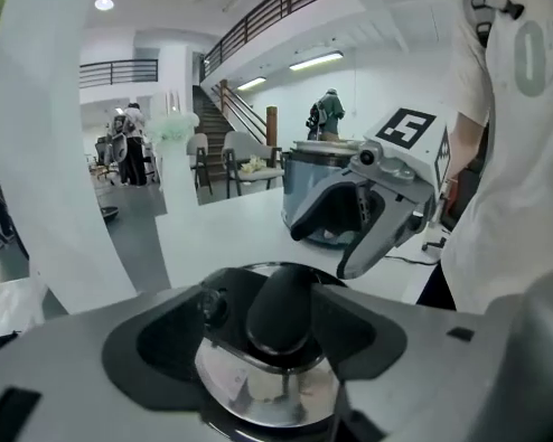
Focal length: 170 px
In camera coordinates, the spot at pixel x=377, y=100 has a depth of 2.33m.
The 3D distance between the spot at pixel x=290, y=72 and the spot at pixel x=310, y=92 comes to 0.85m.
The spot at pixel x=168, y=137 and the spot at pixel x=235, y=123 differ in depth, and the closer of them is the spot at pixel x=168, y=137.
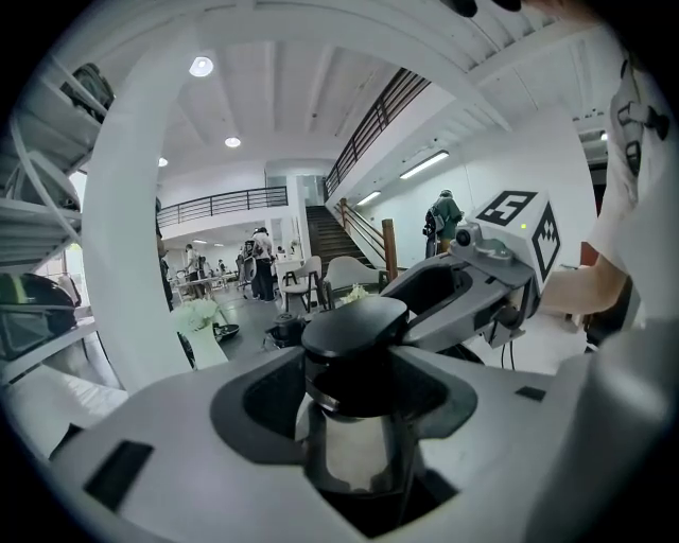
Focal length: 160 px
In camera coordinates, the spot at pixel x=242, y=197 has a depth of 4.92m.
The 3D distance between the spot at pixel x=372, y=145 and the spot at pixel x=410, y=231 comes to 2.19m.
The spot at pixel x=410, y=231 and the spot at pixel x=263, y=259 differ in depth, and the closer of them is the spot at pixel x=263, y=259.
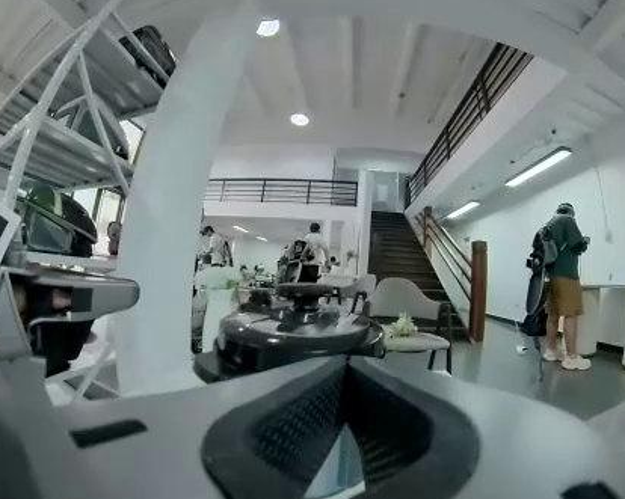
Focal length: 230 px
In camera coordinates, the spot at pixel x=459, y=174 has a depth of 2.90m.
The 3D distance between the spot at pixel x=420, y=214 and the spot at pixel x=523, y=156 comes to 2.69m.
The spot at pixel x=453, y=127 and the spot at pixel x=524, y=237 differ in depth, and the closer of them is the spot at pixel x=524, y=237.
